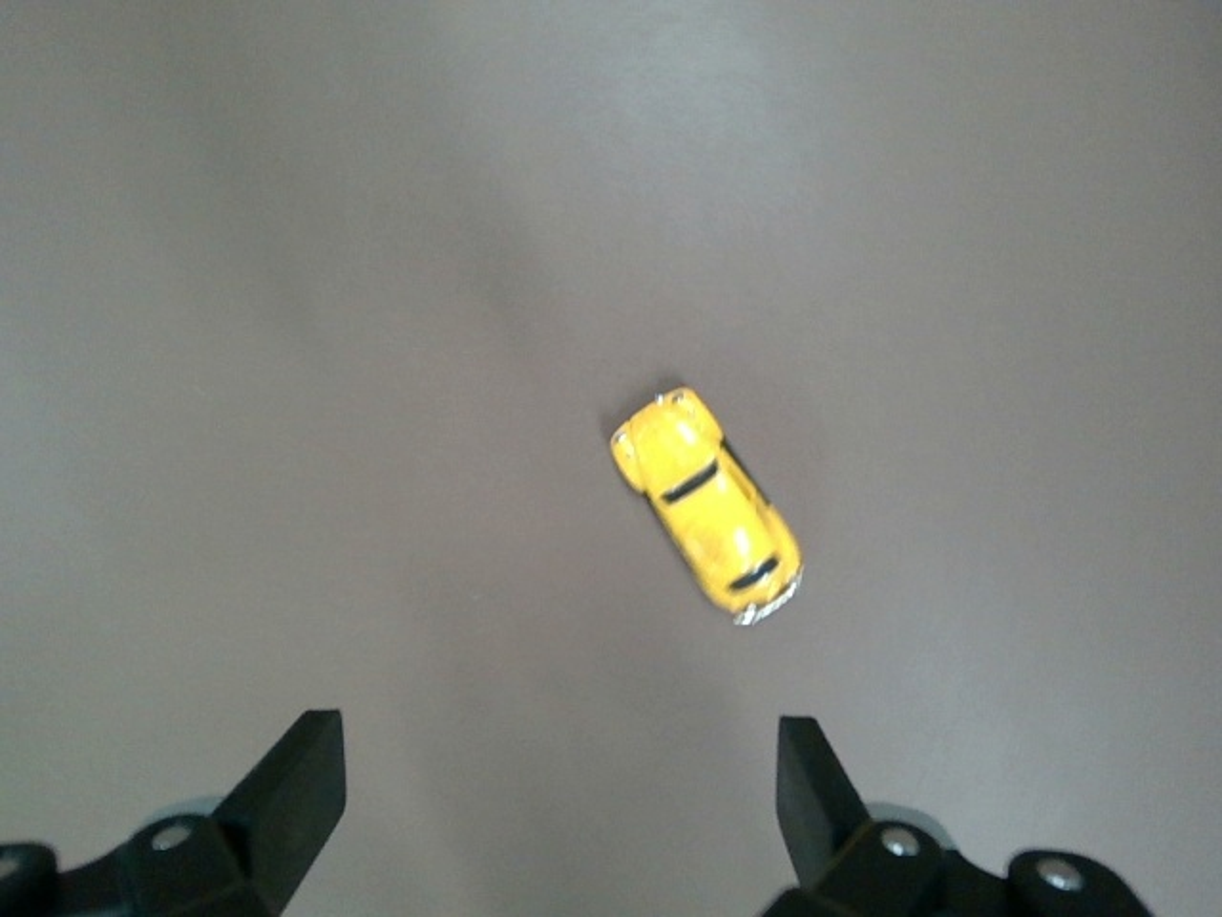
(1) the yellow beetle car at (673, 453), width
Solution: 1.7 in
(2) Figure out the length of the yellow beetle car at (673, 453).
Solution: 4.2 in
